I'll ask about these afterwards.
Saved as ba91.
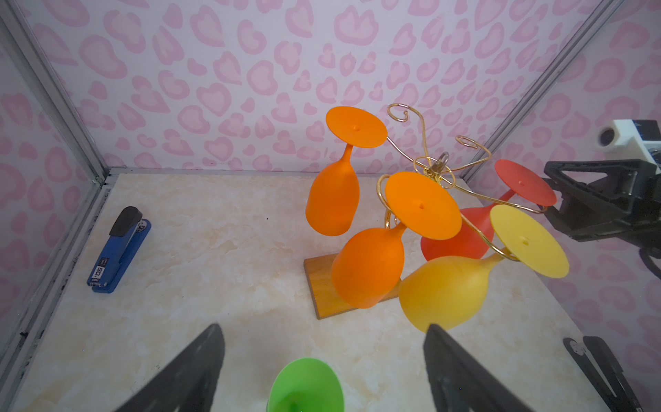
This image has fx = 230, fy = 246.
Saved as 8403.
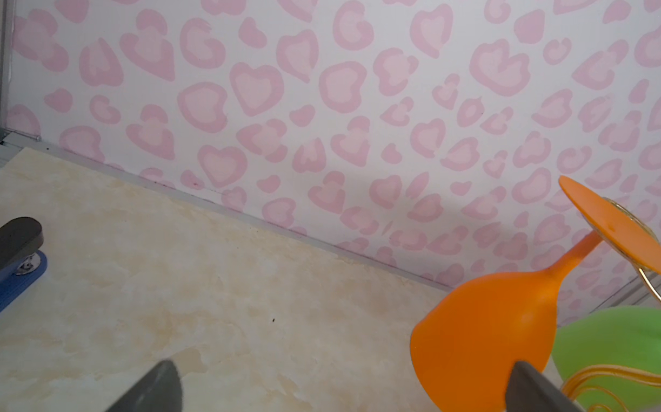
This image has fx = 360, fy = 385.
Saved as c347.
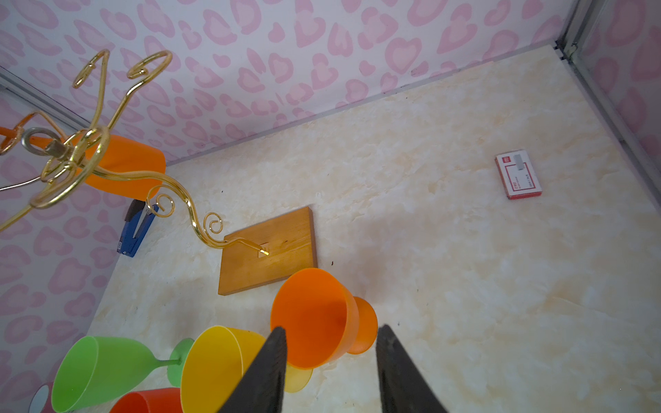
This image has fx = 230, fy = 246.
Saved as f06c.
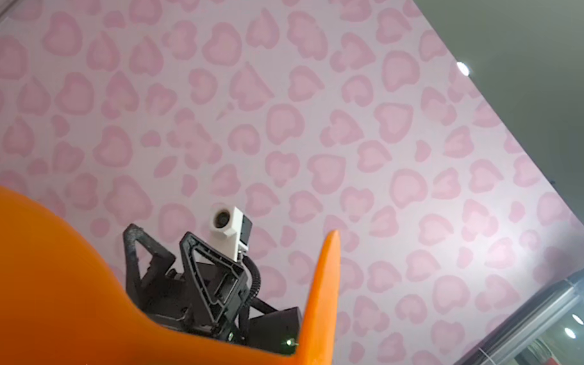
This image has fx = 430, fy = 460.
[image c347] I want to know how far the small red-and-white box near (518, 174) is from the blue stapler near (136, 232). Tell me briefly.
approx 35.5 in
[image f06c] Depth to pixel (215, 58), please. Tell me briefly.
Its depth is about 30.9 in.
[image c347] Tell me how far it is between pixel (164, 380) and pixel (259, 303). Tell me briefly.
About 9.3 in apart.
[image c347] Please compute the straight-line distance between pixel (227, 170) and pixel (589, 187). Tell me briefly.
That's roughly 28.8 in.
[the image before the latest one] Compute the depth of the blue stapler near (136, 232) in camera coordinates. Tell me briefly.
That's 26.1 in.
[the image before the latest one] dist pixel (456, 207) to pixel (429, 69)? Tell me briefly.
Looks like 12.6 in.
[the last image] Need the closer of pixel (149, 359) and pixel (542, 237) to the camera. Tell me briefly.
Pixel (149, 359) is nearer the lens.
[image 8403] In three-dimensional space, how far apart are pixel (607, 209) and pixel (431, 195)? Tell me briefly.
About 15.9 in.
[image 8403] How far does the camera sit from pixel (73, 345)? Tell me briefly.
The camera is 14.2 in from pixel (73, 345).
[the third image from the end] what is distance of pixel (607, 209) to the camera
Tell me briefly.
Pixel (607, 209) sits about 8.9 in away.
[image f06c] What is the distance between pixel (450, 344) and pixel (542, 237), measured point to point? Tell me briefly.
Roughly 9.9 in in a straight line.
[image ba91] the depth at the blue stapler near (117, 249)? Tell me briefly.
16.7 in.
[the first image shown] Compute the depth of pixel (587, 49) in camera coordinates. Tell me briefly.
23.6 in from the camera.
